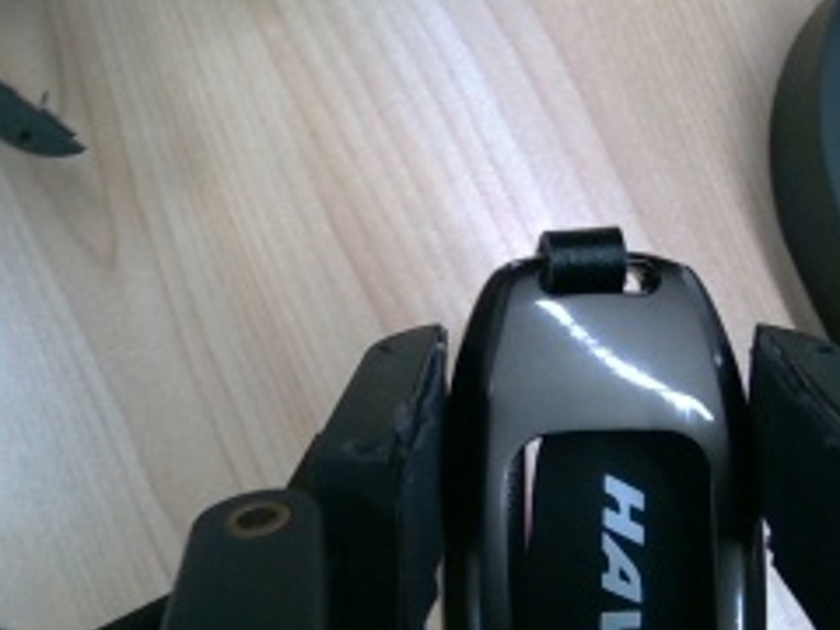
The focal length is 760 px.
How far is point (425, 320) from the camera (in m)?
0.20
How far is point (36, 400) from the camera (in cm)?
18.2
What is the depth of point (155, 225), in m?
0.19
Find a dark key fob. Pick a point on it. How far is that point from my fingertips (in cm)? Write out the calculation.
Where the fingertips would meet: pixel (594, 386), depth: about 11.2 cm
Dark key fob: pixel (603, 603), depth: about 8.6 cm
Ahead = object depth - fingertip depth = 8.6 - 11.2 = -2.6 cm
Right of the fingertips: about -0.1 cm
Down from the fingertips: about 2.3 cm
Distance = sqrt(ahead^2 + right^2 + down^2) = sqrt((-2.6)^2 + (-0.1)^2 + 2.3^2) = 3.5 cm
